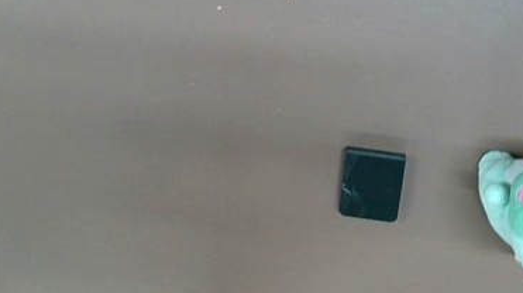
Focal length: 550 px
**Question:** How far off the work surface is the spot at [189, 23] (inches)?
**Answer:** 0.0in.

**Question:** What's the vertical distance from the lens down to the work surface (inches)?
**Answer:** 24.7in.

